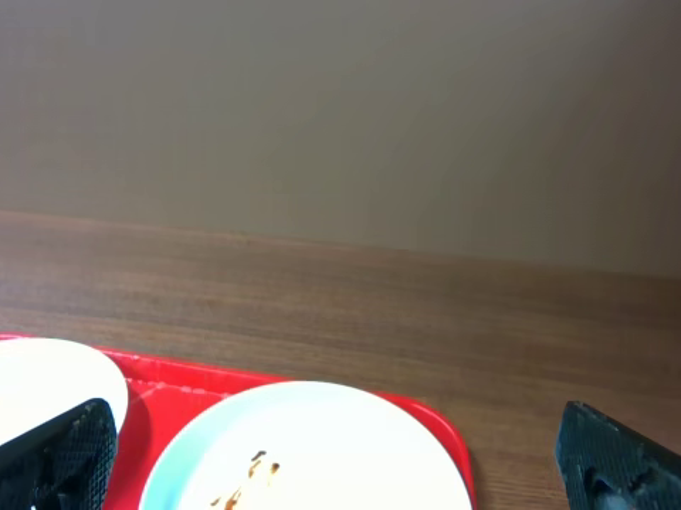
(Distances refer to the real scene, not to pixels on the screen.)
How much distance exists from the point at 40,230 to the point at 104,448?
62.7 centimetres

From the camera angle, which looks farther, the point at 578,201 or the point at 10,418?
the point at 578,201

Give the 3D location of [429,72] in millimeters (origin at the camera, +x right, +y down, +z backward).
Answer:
(103, -211, -531)

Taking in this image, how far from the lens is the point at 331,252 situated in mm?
608

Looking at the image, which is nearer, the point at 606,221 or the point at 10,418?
the point at 10,418

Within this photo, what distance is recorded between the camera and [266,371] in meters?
0.386

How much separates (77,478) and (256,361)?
32.0 centimetres

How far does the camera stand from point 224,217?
631 mm

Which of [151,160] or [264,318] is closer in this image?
[264,318]

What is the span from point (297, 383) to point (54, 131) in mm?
505

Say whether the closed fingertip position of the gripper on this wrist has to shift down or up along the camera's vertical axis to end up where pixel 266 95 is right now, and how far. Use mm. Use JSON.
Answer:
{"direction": "up", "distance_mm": 228}

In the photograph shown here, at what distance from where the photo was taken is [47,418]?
0.310 meters

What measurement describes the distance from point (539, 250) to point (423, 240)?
156 millimetres

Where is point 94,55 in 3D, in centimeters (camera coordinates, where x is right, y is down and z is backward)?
(-29.8, -24.1, -54.9)

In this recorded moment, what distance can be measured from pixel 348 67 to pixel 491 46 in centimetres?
16.2

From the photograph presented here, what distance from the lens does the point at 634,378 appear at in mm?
417

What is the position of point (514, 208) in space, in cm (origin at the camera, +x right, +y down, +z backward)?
(22.5, -6.0, -59.6)

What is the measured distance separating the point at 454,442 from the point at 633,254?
0.439m

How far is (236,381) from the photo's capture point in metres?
0.355

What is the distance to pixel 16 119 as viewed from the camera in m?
0.591

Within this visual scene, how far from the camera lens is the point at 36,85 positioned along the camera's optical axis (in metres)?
0.570

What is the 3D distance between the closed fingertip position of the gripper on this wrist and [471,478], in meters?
0.255

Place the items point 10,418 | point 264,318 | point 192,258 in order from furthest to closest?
point 192,258, point 264,318, point 10,418

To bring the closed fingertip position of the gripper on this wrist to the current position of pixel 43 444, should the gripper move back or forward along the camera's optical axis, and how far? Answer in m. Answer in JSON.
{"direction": "back", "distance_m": 0.023}

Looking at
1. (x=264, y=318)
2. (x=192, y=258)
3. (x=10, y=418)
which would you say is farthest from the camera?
(x=192, y=258)

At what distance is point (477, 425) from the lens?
1.150ft

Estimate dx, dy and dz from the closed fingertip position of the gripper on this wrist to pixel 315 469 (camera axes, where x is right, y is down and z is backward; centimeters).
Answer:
(-1.5, 10.3, -20.0)
